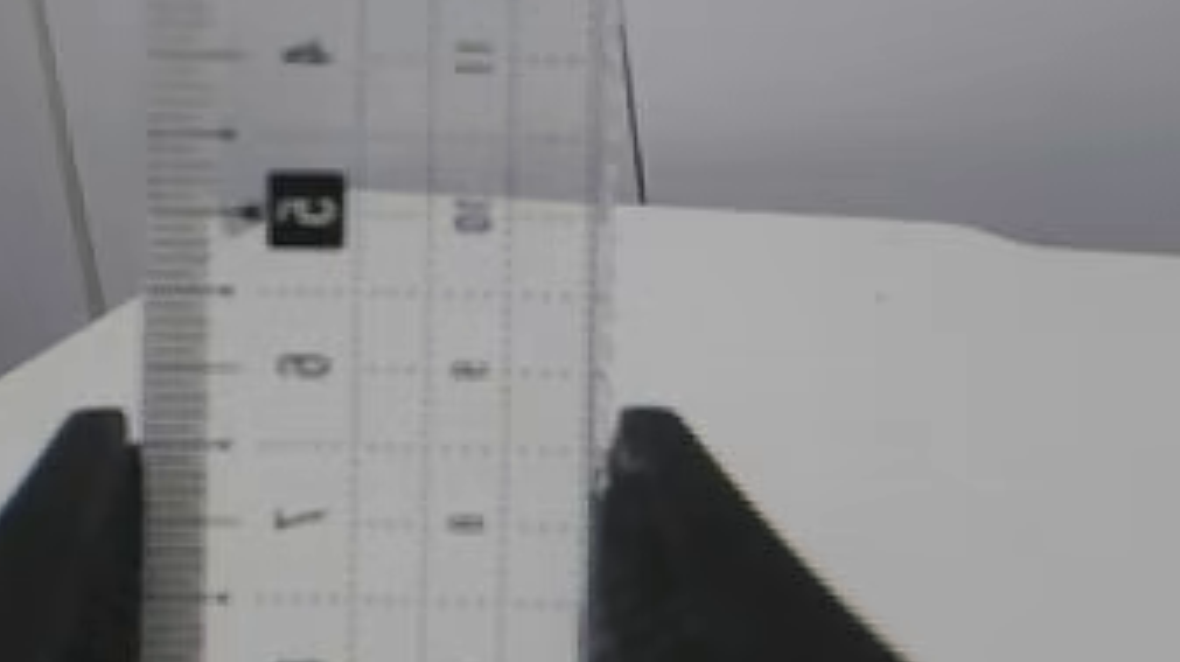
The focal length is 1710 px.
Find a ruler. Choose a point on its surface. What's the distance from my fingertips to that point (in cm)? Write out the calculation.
Where the fingertips would meet: pixel (361, 459), depth: about 12.1 cm
Ruler: pixel (383, 8), depth: about 11.1 cm
Ahead = object depth - fingertip depth = 11.1 - 12.1 = -1.0 cm
Right of the fingertips: about 0.2 cm
Down from the fingertips: about -3.1 cm
Distance = sqrt(ahead^2 + right^2 + down^2) = sqrt((-1.0)^2 + 0.2^2 + (-3.1)^2) = 3.3 cm
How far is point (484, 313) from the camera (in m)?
0.112
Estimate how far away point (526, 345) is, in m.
0.112
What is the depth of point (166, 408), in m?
0.112
